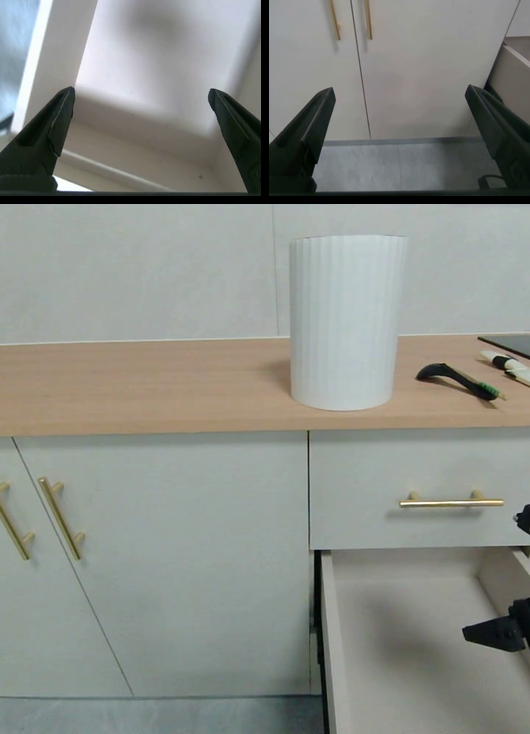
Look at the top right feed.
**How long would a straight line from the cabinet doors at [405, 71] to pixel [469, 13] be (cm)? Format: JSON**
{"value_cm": 21.3}

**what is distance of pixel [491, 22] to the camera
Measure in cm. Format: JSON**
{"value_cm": 45.3}

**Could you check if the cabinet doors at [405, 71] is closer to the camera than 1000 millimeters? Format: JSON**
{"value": true}

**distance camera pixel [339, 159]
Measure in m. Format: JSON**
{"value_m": 0.743}

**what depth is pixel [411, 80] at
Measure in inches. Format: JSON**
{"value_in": 21.3}

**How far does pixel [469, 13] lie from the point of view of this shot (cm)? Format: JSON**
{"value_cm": 43.2}

